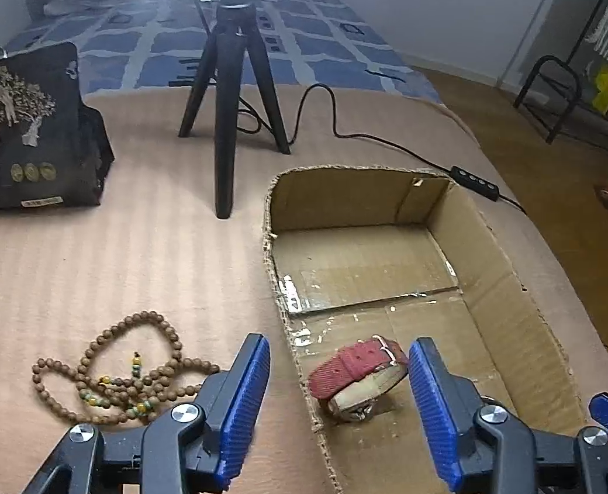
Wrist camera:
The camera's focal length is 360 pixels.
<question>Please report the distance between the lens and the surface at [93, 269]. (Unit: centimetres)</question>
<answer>25.2 centimetres</answer>
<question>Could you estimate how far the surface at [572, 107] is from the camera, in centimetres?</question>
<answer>124.1 centimetres</answer>
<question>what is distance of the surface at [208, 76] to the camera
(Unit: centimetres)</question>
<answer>30.9 centimetres</answer>
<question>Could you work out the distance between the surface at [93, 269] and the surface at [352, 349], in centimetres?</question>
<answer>20.7 centimetres</answer>
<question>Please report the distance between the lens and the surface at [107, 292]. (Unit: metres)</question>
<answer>0.243 metres</answer>
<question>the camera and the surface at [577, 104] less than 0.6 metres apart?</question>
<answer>no</answer>
